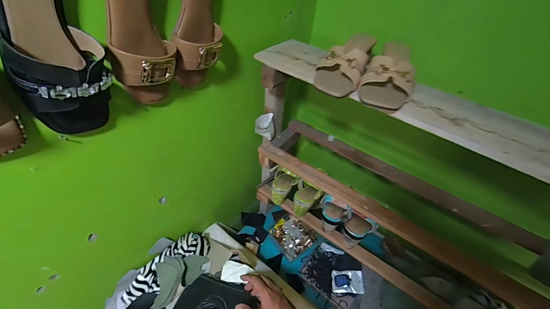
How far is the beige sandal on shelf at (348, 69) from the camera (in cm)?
47.6
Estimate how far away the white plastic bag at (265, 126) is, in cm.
72.2
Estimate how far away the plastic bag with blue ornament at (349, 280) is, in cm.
81.1
